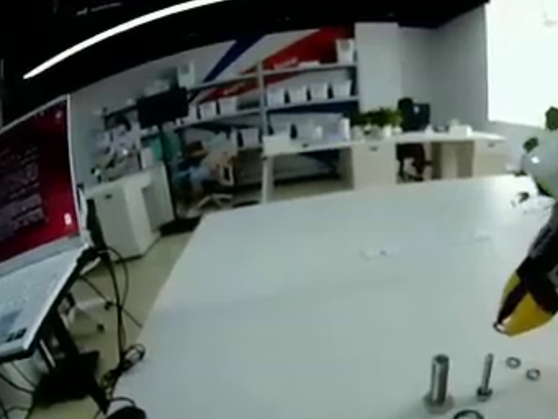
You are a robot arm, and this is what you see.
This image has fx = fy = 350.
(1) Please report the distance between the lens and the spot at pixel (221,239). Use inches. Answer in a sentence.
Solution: Along the camera's viewing axis, the spot at pixel (221,239) is 38.5 inches out.
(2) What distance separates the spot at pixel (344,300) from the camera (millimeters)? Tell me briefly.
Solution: The depth of the spot at pixel (344,300) is 546 millimeters.
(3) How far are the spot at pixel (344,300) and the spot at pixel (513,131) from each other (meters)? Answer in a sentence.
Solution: Taking depth into account, the spot at pixel (344,300) and the spot at pixel (513,131) are 3.985 meters apart.
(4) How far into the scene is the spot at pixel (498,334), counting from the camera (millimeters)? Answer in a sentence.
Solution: The z-distance from the camera to the spot at pixel (498,334) is 372 millimeters.
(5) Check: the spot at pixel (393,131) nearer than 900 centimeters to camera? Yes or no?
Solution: yes
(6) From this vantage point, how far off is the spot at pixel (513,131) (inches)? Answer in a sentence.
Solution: The range from the camera to the spot at pixel (513,131) is 132.4 inches.
